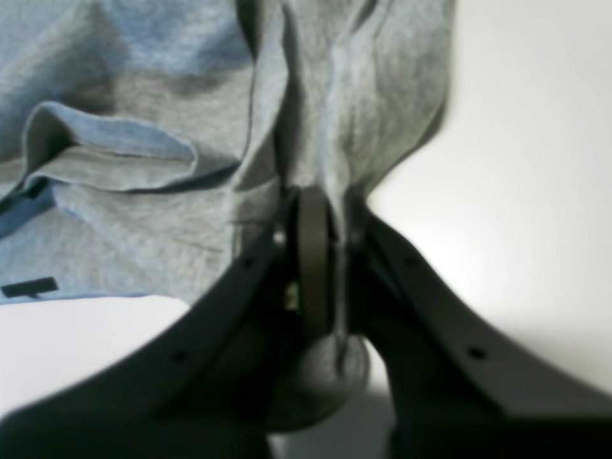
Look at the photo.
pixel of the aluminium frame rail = Not in frame.
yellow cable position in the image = Not in frame.
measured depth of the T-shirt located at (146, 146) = 14.2 cm.
